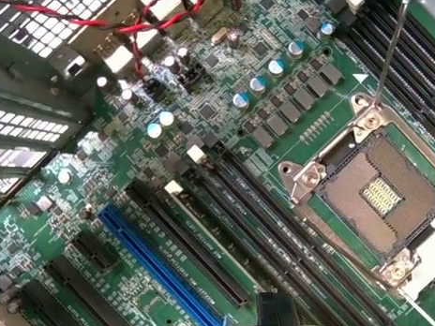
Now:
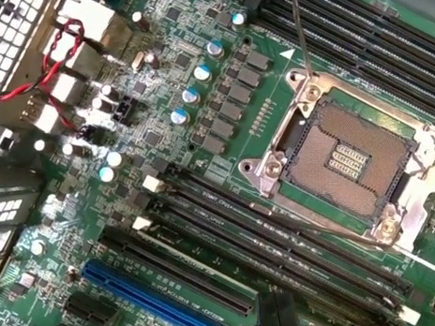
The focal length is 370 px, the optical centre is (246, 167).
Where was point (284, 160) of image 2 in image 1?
[323, 175]
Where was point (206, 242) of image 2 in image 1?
[224, 225]
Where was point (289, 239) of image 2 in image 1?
[301, 249]
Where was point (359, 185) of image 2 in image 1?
[384, 222]
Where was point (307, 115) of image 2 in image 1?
[358, 140]
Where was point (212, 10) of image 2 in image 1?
[304, 12]
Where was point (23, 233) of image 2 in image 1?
[55, 158]
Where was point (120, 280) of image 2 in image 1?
[132, 233]
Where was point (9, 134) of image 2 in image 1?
[81, 62]
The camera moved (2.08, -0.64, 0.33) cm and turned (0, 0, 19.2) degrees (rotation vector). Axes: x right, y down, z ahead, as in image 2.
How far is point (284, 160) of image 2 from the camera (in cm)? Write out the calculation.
Match in image 1: (323, 175)
Lens distortion: small
Corrected for the turn = (323, 175) rotated by (0, 0, -19.2) degrees = (321, 149)
Shift in x = 321 − 284 = 37 px
Pixels from centre = 321 − 246 = 75 px
Depth = (focal length × move right − pixels from centre × move ahead) ÷ shift = (370 × 2.08 − 75 × 0.33) ÷ 37 = (769.6 − 24.75) ÷ 37 = 744.85 ÷ 37 = 20.1 cm
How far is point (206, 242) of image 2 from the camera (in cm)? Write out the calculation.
Match in image 1: (224, 225)
Lens distortion: small
Corrected for the turn = (224, 225) rotated by (0, 0, -19.2) degrees = (244, 229)
Shift in x = 244 − 206 = 38 px
Pixels from centre = 244 − 246 = -2 px
Depth = (focal length × move right − pixels from centre × move ahead) ÷ shift = (370 × 2.08 − (-2) × 0.33) ÷ 38 = (769.6 − (-0.66)) ÷ 38 = 770.26 ÷ 38 = 20.3 cm
